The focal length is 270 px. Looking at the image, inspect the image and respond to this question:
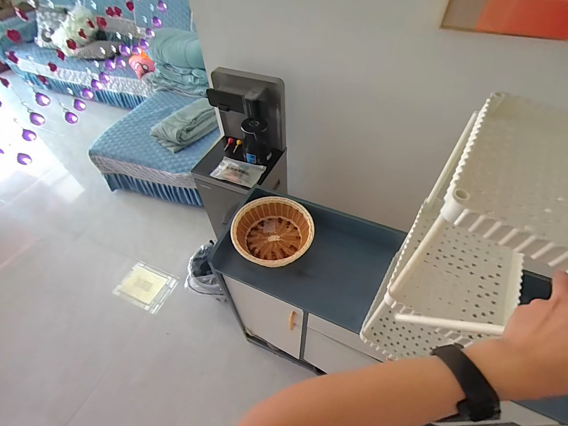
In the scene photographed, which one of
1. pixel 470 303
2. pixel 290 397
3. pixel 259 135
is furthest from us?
pixel 259 135

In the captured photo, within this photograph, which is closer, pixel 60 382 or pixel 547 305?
pixel 547 305

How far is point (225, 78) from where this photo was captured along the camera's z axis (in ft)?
3.925

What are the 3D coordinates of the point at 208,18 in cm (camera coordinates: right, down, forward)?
(-33.5, -85.9, 121.7)

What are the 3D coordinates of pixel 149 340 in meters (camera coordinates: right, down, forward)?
(-0.776, 0.735, 1.590)

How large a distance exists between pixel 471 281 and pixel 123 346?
1.771 metres

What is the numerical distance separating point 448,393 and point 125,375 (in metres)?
1.749

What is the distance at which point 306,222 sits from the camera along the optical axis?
854 millimetres

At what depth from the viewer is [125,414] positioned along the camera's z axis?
1.387m

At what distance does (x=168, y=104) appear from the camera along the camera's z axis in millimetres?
2460

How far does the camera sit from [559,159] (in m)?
0.391

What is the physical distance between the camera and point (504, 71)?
1.038 metres

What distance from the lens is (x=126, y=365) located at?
151.1 centimetres

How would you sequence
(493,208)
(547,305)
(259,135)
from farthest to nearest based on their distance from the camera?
(259,135) → (493,208) → (547,305)

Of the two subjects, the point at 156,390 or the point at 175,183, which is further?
the point at 175,183

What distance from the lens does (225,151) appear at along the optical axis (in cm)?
132.4

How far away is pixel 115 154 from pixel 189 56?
1.007m

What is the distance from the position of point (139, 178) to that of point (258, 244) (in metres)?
1.713

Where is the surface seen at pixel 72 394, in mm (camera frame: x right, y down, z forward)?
(-1080, 930, 1405)

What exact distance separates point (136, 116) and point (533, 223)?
8.759ft

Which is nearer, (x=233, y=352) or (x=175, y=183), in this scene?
(x=233, y=352)

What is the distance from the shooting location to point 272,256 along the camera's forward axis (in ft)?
2.733

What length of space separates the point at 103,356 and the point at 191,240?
0.815 metres
